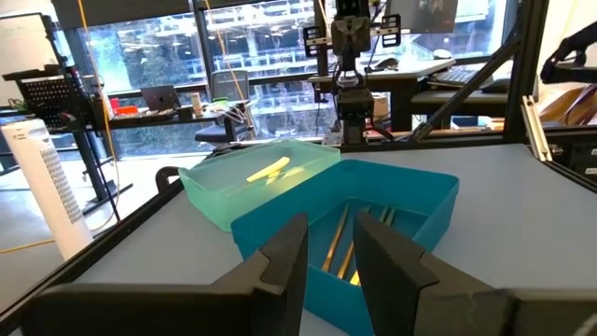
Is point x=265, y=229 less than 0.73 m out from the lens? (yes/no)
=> yes
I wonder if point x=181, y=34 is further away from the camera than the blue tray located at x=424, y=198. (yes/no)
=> yes
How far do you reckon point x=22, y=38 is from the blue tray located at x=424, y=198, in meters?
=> roughly 3.80 m
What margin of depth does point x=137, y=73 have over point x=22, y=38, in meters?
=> It's 0.77 m deeper.
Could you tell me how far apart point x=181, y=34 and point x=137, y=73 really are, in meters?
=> Roughly 0.72 m.
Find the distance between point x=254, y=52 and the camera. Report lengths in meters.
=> 3.34 m.
